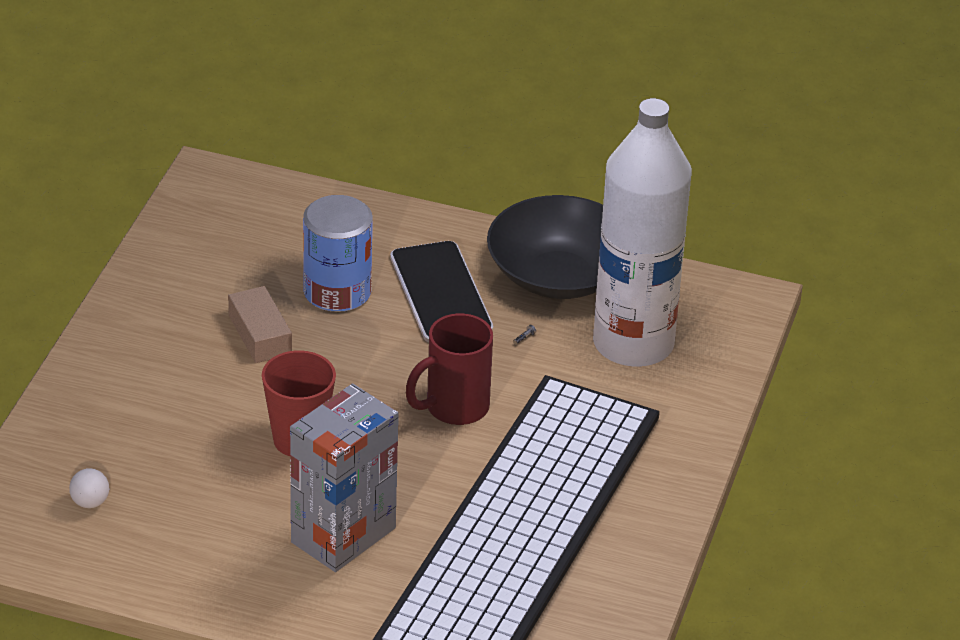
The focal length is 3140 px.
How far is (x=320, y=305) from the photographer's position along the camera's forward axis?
11.136ft

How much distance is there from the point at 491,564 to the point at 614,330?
35.3 centimetres

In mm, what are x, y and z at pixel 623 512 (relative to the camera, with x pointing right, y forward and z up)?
(145, 3178, -195)

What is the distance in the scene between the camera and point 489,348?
322.5 centimetres

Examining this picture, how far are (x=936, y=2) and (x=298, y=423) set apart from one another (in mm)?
2708

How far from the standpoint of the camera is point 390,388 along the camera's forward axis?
3309 mm

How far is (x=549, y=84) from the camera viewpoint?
5247 mm

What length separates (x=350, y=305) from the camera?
339.3 centimetres

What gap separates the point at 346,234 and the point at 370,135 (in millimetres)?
1805

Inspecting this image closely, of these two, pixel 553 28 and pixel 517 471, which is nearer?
pixel 517 471

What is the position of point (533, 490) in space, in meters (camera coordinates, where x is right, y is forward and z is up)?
(0.054, 3.174, -0.172)

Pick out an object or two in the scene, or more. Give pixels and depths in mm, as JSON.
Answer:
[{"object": "phone", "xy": [437, 283], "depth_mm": 3431}, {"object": "box", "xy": [343, 477], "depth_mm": 3024}]

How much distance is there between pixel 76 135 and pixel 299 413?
201.8 centimetres

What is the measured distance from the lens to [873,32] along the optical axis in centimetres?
539.5

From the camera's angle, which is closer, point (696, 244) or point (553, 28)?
point (696, 244)

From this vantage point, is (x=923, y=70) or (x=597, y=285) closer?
(x=597, y=285)

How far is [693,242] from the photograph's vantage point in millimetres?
4940

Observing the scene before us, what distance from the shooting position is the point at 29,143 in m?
5.074
